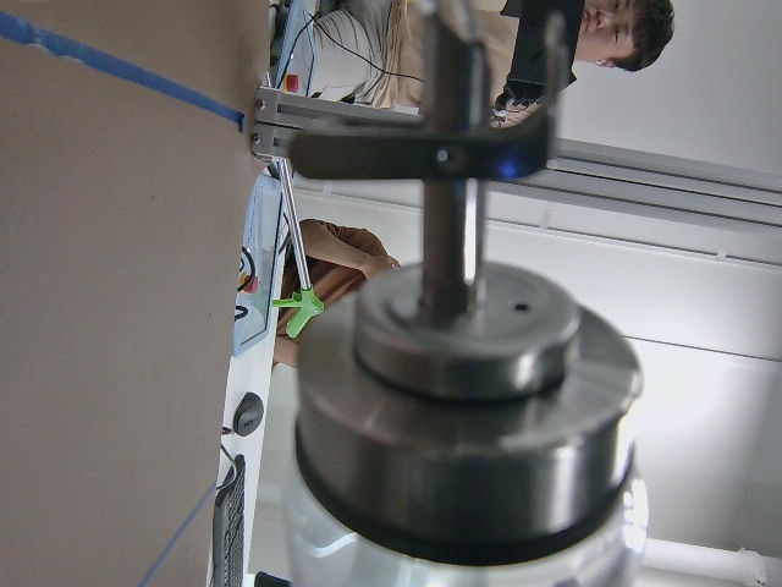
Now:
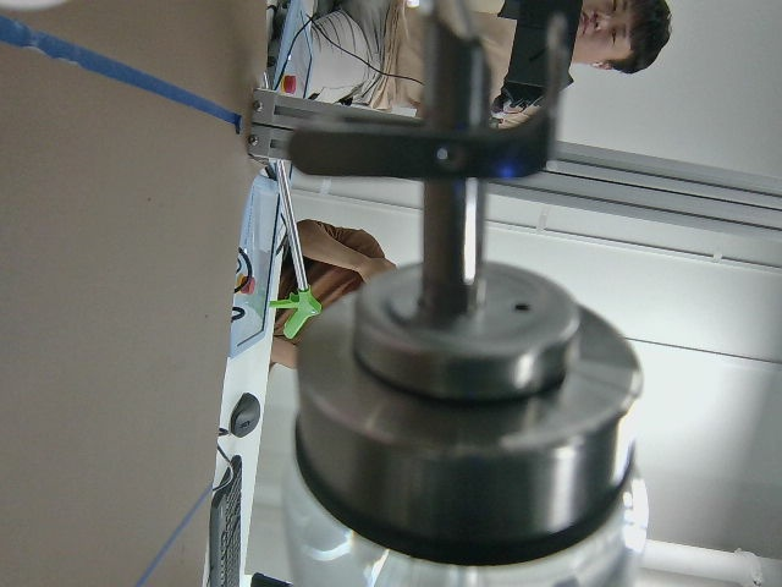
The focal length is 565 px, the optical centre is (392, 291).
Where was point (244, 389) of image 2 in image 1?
[248, 388]
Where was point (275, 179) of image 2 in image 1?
[278, 178]
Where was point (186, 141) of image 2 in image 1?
[189, 139]
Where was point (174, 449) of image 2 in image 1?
[177, 448]
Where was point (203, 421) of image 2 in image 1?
[206, 420]
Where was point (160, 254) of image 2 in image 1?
[164, 253]
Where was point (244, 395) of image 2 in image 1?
[248, 394]
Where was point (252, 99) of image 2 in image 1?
[255, 98]
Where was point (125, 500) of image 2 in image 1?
[129, 499]
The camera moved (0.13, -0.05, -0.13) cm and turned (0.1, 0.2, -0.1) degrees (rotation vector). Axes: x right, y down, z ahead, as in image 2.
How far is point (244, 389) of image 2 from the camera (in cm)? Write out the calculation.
Same point in image 1: (248, 388)
Lens distortion: small
Corrected for the turn = (248, 388) rotated by (-0.1, -0.2, 0.1) degrees = (246, 389)
Shift in x = 246 - 244 = 2 px, too small to triangulate
Depth ~ 113.4 cm
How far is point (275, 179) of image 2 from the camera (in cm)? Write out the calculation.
Same point in image 1: (278, 178)
Lens distortion: small
Corrected for the turn = (278, 178) rotated by (-0.1, -0.2, 0.1) degrees = (276, 179)
Shift in x = 276 - 275 = 1 px, too small to triangulate
Depth ~ 99.2 cm
